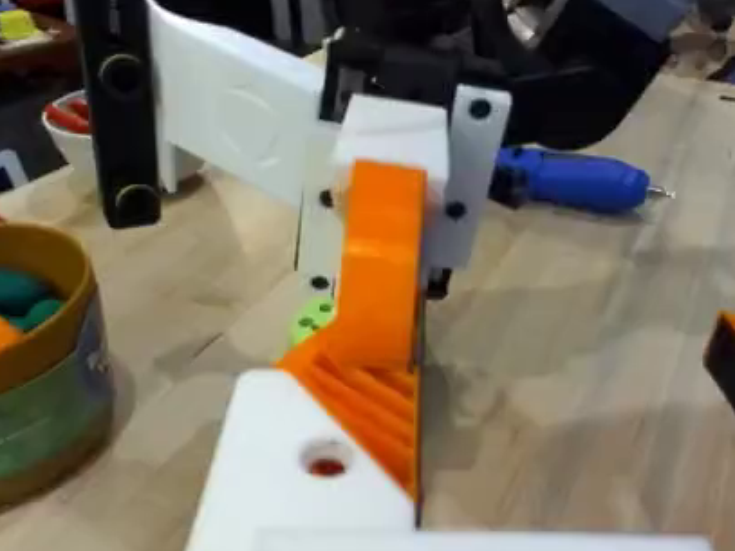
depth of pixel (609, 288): 484 millimetres
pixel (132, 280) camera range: 513 millimetres
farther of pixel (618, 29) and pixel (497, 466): pixel (497, 466)
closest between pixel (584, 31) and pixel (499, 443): pixel (584, 31)
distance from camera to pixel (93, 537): 327 millimetres
